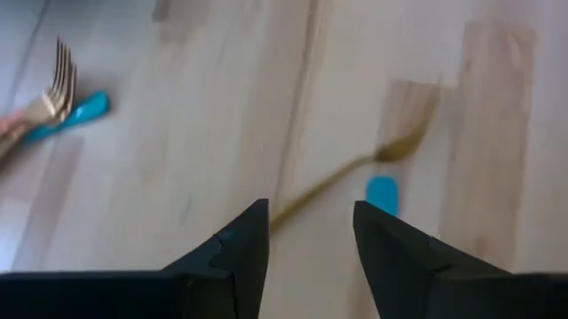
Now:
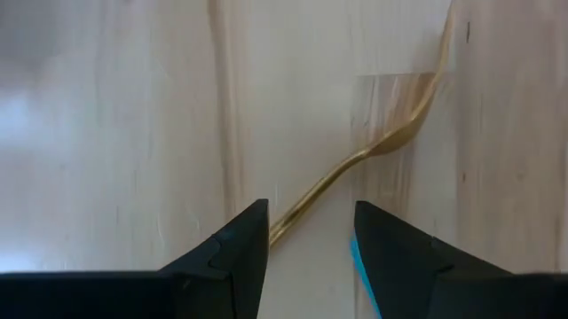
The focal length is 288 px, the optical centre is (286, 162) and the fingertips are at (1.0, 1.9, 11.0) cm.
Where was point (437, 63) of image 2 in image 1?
[444, 83]
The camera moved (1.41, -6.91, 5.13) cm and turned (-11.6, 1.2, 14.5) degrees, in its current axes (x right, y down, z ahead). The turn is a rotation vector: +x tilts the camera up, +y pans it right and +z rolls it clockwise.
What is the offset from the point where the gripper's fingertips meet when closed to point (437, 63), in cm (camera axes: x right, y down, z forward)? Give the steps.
In image 1: (444, 83)
Lens distortion: small
With the camera's turn undone = (444, 83) rotated by (11.6, -1.2, -14.5) degrees = (416, -24)
Parallax in y = -24 - 63 = -87 px
Pixels from centre = -24 - 162 = -186 px
Depth = (focal length × move down - pixels from centre × move ahead) / parallax = (288 × (-6.91) - (-186) × 5.13) / (-87) = (-1990.08 - (-954.18)) / (-87) = -1035.9 / (-87) = 11.9 cm
Right of the camera = (x - centre x) × depth / focal length = (437 - 286) × 11.9 / 288 = 6.2 cm
Down from the camera = (y - centre y) × depth / focal length = (63 - 162) × 11.9 / 288 = -4.1 cm
Offset = (right, down, depth) - fingertips = (6.2, -4.1, 11.9) - (1.0, 1.9, 11.0) = (5.2, -6.0, 0.9) cm
Between the fingers? no
